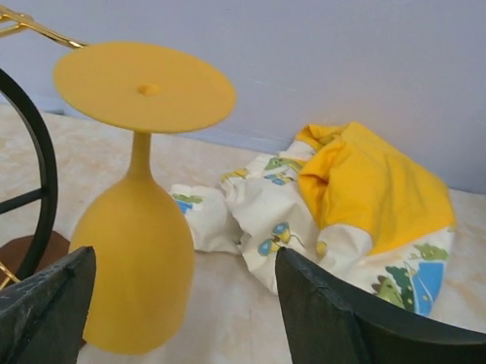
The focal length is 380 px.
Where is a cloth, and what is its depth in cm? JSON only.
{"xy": [341, 199], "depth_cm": 33.8}
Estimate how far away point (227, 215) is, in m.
0.39
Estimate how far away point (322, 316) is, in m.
0.10
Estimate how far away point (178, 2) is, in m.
0.43
